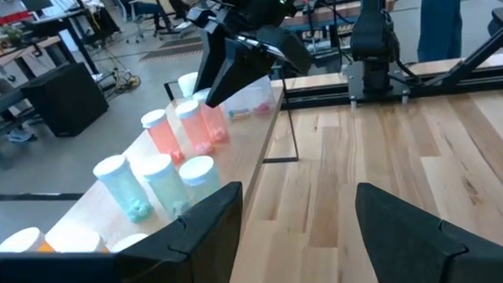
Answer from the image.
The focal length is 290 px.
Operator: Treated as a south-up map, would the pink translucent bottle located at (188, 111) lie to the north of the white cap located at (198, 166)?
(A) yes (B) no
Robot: B
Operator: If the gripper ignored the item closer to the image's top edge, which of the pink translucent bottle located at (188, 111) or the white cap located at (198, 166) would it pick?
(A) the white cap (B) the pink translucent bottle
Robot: A
